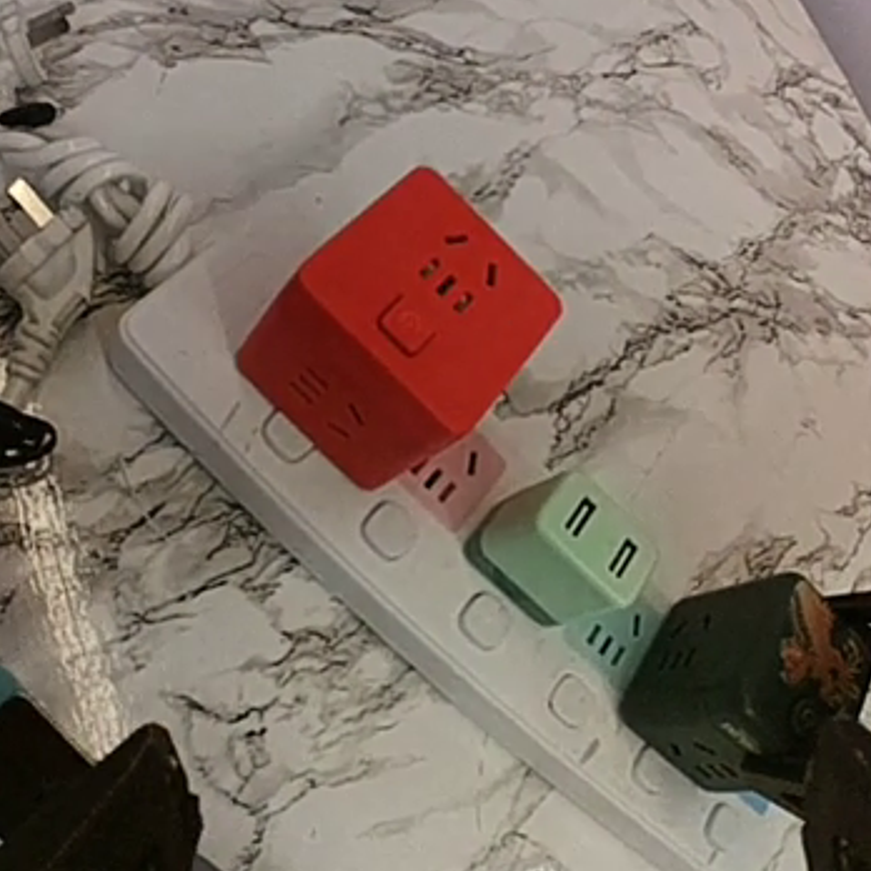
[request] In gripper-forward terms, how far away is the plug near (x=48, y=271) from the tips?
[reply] Approximately 15.7 cm
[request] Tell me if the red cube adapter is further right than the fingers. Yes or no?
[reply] No
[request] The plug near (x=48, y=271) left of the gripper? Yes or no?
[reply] Yes
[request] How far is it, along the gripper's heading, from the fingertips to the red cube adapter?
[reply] Approximately 12.7 cm
